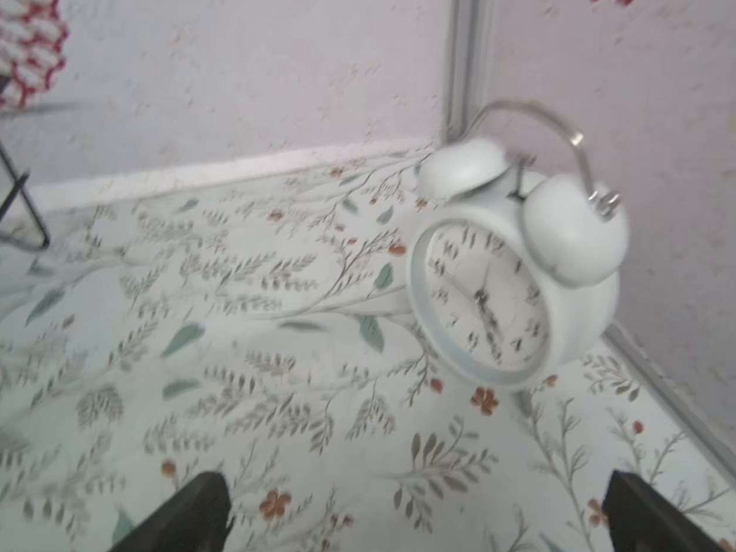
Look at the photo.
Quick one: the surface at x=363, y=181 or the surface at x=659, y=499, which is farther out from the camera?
It would be the surface at x=363, y=181.
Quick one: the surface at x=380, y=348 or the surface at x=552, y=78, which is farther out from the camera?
It would be the surface at x=552, y=78.
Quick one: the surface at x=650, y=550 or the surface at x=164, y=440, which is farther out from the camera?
It would be the surface at x=164, y=440.
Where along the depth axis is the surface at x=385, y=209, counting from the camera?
Looks like 39.4 cm.
